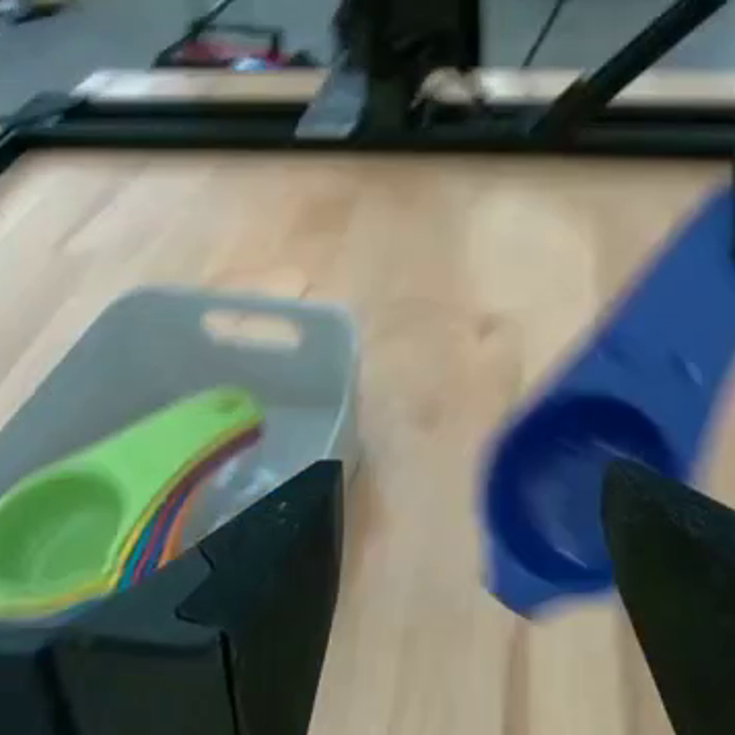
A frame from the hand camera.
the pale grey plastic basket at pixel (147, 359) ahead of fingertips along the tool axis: 24.7 cm
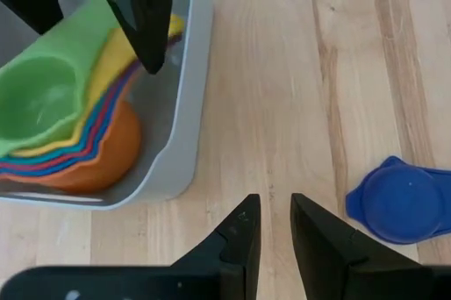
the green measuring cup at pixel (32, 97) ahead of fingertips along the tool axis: 7.6 cm
